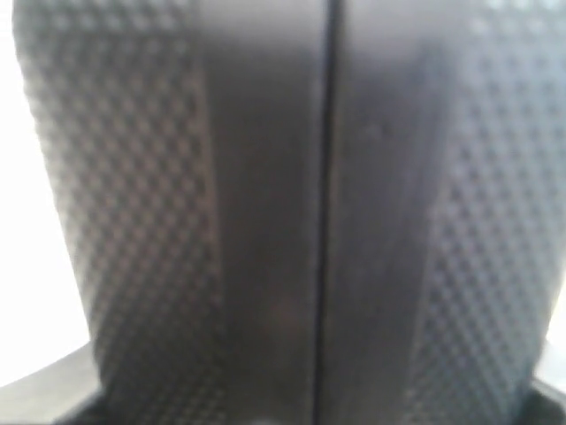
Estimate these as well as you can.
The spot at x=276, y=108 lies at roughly 1.9 in from the camera.
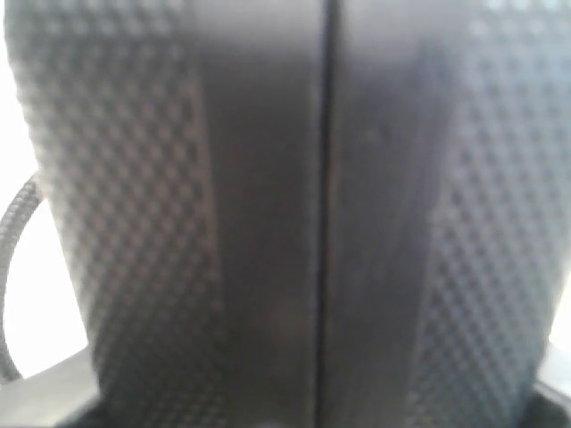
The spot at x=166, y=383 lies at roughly 2.5 in from the camera.
